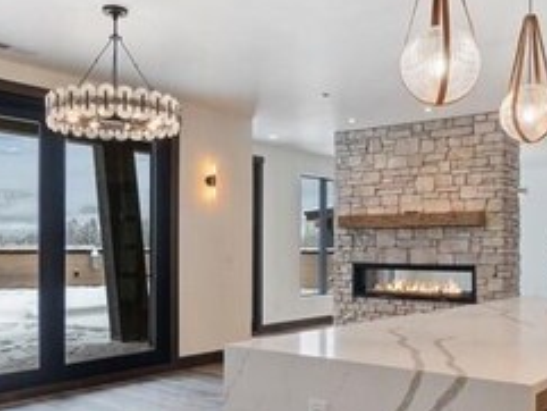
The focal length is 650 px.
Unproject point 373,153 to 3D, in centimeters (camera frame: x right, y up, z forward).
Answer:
(125, 63, 802)

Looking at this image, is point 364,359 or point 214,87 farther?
point 214,87

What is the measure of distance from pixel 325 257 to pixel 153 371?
4706mm

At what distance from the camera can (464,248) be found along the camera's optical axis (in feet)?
23.2

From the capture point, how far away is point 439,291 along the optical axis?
7.24 m

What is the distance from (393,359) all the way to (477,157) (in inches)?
215

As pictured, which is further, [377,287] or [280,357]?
[377,287]

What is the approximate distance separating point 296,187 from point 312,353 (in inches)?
304

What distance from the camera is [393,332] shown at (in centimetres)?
263

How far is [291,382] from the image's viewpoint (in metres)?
2.18

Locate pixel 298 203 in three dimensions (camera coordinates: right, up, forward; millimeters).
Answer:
(403, 14, 9889)

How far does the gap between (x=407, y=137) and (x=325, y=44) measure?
10.1 ft

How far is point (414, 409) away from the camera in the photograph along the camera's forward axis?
1870mm

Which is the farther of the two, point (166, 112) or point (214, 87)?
point (214, 87)

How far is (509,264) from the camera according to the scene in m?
6.81

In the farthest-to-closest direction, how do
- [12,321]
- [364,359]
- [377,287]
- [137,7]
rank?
[377,287] > [12,321] > [137,7] > [364,359]

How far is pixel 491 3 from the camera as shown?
13.0 ft

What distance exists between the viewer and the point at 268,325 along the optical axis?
30.4 ft

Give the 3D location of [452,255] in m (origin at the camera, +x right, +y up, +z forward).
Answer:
(2.01, -0.57, 7.14)

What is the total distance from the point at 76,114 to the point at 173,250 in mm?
2757

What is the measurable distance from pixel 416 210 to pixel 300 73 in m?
2.58

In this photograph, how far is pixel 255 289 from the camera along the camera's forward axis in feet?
30.1

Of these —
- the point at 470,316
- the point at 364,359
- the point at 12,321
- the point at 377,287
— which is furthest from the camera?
the point at 377,287
